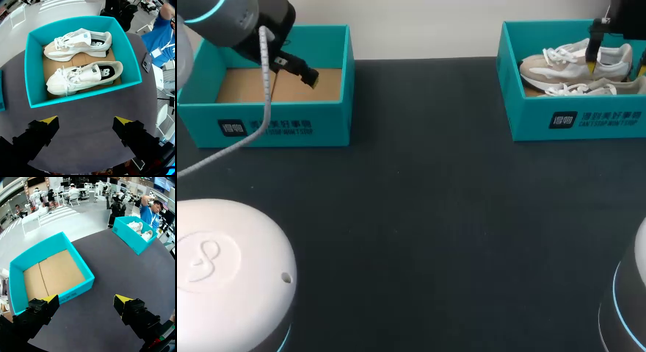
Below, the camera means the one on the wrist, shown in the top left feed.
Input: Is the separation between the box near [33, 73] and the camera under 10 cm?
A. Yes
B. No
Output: B. No
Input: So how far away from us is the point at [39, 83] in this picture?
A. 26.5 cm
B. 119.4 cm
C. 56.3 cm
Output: A. 26.5 cm
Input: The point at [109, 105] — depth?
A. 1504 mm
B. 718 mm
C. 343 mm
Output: C. 343 mm
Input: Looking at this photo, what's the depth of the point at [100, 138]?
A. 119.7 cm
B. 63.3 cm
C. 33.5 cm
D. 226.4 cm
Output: C. 33.5 cm
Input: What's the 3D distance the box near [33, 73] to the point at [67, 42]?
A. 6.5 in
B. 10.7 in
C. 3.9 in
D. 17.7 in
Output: A. 6.5 in
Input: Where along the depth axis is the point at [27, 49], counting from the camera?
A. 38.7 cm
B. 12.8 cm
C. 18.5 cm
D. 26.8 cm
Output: C. 18.5 cm
